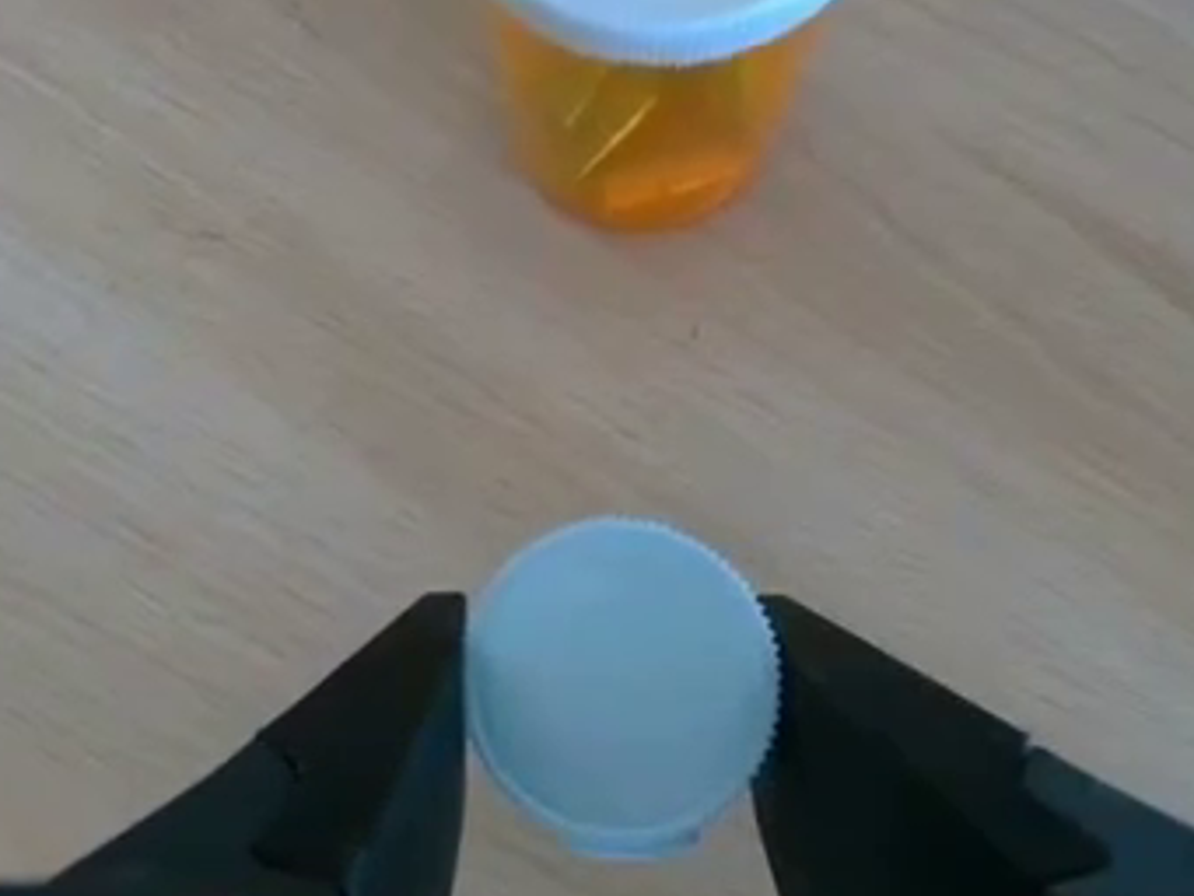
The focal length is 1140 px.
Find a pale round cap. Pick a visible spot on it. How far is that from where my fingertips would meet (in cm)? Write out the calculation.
Where the fingertips would meet: at (608, 641), depth ≈ 10.9 cm
Pale round cap: at (621, 649), depth ≈ 9.5 cm
Ahead = object depth - fingertip depth = 9.5 - 10.9 = -1.4 cm
Right of the fingertips ≈ 0.0 cm
Down from the fingertips ≈ -0.2 cm
Total distance = √(ahead² + right² + down²) = √((-1.4)² + 0.0² + (-0.2)²) = 1.4 cm
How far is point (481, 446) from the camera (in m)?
0.162
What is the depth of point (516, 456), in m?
0.161
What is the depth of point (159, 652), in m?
0.162
